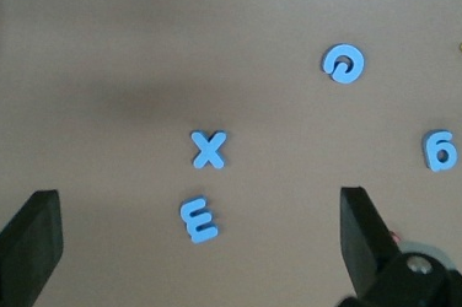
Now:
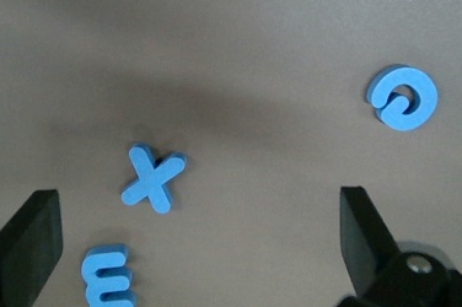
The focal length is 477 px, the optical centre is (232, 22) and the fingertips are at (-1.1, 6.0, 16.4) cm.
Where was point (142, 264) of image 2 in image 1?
[216, 204]
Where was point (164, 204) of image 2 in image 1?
[220, 163]
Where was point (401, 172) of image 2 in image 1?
[355, 109]
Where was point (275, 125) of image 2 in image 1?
[273, 99]
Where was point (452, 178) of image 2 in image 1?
[387, 104]
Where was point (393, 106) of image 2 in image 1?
[339, 69]
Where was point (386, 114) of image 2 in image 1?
[336, 75]
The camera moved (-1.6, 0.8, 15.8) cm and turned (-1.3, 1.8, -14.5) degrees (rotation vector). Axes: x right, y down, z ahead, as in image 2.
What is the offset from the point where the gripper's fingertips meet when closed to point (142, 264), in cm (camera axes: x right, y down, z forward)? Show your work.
Same point in image 1: (216, 204)
Lens distortion: small
With the camera's turn undone = (216, 204) rotated by (1.3, -1.8, 14.5) degrees = (158, 181)
Shift in y = 181 - 264 = -83 px
Pixels from centre = 181 - 22 = 159 px
Depth = (focal length * move down - pixels from centre * move ahead) / shift = (477 * 0.8 - 159 * 15.8) / (-83) = (381.6 - 2512.2) / (-83) = -2130.6 / (-83) = 25.7 cm
Right of the camera = (x - centre x) * depth / focal length = (142 - 232) * 25.7 / 477 = -4.8 cm
Down from the camera = (y - centre y) * depth / focal length = (264 - 22) * 25.7 / 477 = 13.0 cm
From the fingertips = (right, down, depth) - fingertips = (-4.8, 13.0, 25.7) - (-1.1, 6.0, 16.4) = (-3.7, 7.0, 9.3) cm
Would closing now pinch that exact spot? no
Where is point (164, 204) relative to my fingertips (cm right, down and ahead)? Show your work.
Same point in image 1: (220, 163)
Lens distortion: small
With the camera's turn undone = (220, 163) rotated by (1.3, -1.8, 14.5) degrees = (172, 142)
Shift in y = 142 - 204 = -62 px
Pixels from centre = 142 - 22 = 120 px
Depth = (focal length * move down - pixels from centre * move ahead) / shift = (477 * 0.8 - 120 * 15.8) / (-62) = (381.6 - 1896) / (-62) = -1514.4 / (-62) = 24.4 cm
Right of the camera = (x - centre x) * depth / focal length = (164 - 232) * 24.4 / 477 = -3.5 cm
Down from the camera = (y - centre y) * depth / focal length = (204 - 22) * 24.4 / 477 = 9.3 cm
From the fingertips = (right, down, depth) - fingertips = (-3.5, 9.3, 24.4) - (-1.1, 6.0, 16.4) = (-2.4, 3.3, 8.0) cm
Would closing now pinch that exact spot? no
